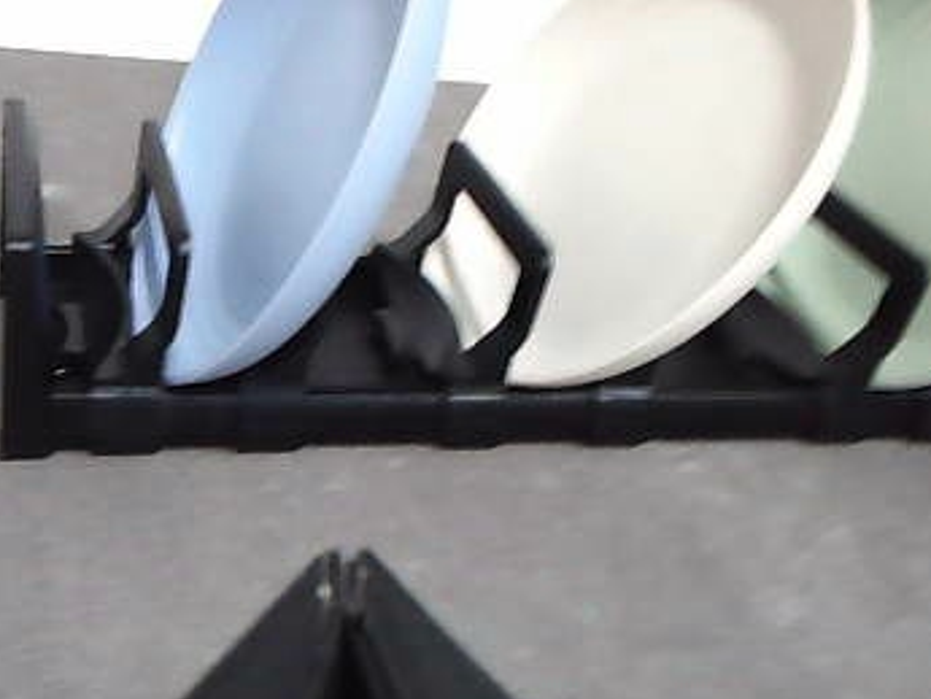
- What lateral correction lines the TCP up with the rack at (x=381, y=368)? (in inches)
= right 0.6
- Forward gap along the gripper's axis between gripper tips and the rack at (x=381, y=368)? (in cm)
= 32.9
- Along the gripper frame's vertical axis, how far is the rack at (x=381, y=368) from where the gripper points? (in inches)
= down 4.1
